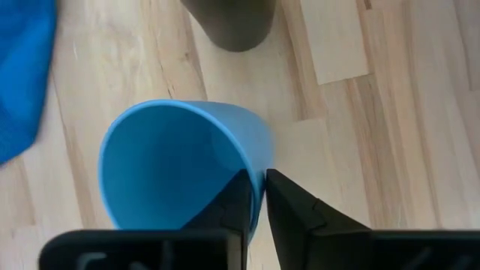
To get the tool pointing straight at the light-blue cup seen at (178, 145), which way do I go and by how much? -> left by 2 inches, up by 0 inches
